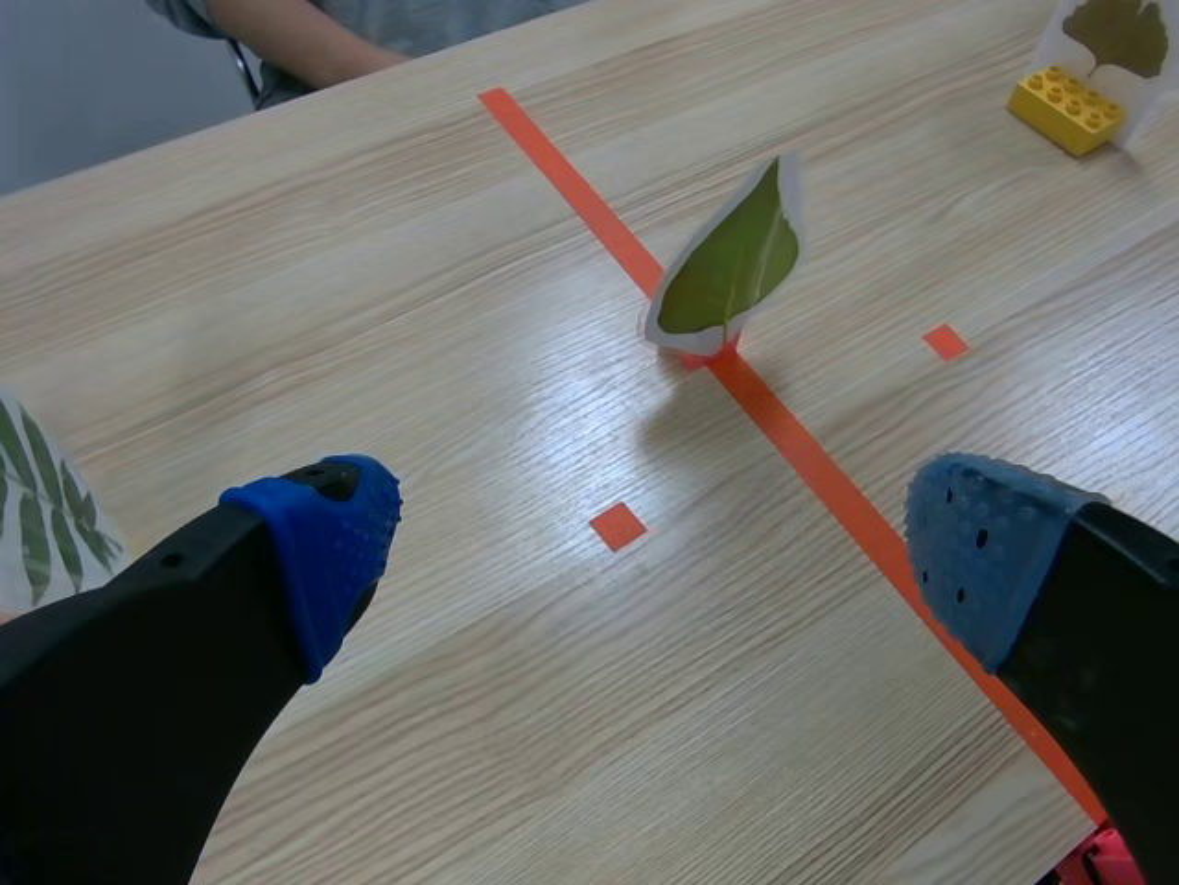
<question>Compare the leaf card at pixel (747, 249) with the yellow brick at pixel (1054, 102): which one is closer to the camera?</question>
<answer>the leaf card</answer>
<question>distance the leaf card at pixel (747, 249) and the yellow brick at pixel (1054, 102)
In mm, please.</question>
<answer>300 mm</answer>
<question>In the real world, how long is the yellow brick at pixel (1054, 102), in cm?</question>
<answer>7 cm</answer>
